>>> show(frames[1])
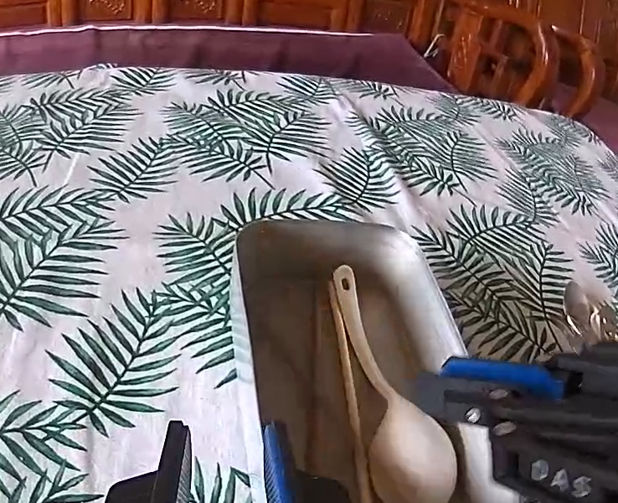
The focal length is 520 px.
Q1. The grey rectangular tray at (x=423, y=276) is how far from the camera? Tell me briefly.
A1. 32.3 cm, roughly.

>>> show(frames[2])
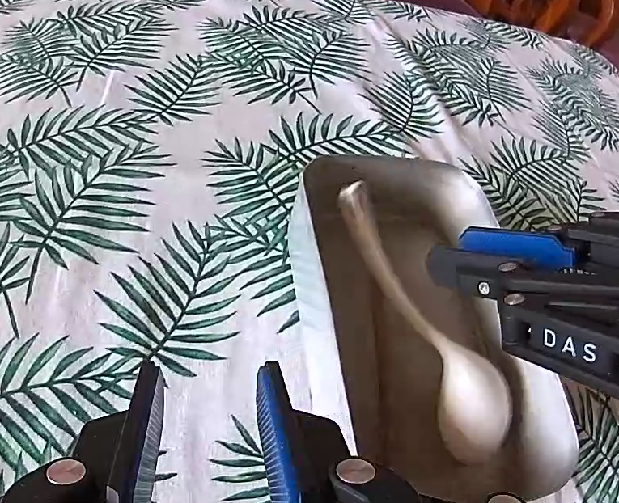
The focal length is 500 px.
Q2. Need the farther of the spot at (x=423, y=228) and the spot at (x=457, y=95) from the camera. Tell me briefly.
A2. Looks like the spot at (x=457, y=95).

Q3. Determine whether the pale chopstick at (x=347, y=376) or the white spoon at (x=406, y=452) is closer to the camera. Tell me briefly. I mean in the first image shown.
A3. Going with the white spoon.

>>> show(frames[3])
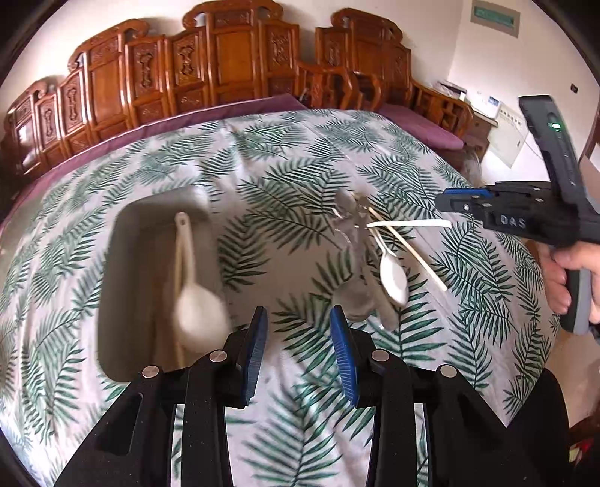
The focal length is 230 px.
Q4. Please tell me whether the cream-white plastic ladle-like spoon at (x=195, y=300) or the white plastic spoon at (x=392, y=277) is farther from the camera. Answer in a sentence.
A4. The more distant is the white plastic spoon.

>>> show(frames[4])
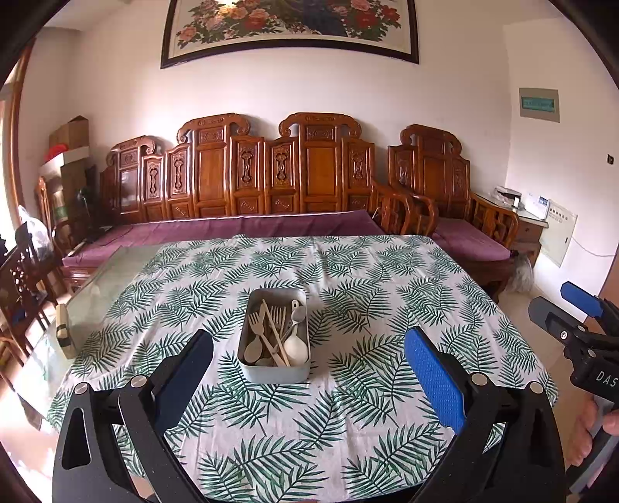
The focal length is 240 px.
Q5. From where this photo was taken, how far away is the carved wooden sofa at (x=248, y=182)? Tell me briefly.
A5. Approximately 140.8 cm.

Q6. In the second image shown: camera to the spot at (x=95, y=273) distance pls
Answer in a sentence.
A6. The spot at (x=95, y=273) sits about 27.1 cm away.

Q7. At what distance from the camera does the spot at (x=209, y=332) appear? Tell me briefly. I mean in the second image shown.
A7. Somewhere near 26.6 cm.

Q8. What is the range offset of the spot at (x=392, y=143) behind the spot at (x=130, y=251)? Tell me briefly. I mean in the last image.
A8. Looks like 61.9 cm.

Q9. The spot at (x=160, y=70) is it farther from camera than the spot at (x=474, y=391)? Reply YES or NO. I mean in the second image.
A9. YES

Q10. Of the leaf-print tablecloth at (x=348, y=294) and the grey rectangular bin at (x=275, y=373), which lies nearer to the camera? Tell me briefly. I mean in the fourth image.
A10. Should be the grey rectangular bin.

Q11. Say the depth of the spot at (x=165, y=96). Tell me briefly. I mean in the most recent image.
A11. Around 113.9 cm.

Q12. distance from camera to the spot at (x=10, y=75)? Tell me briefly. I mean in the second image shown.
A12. Roughly 36.9 cm.

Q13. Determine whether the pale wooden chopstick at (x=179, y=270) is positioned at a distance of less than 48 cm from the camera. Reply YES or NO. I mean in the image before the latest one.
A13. YES

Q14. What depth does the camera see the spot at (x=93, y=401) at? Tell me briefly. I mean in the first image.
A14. About 26.1 cm from the camera.

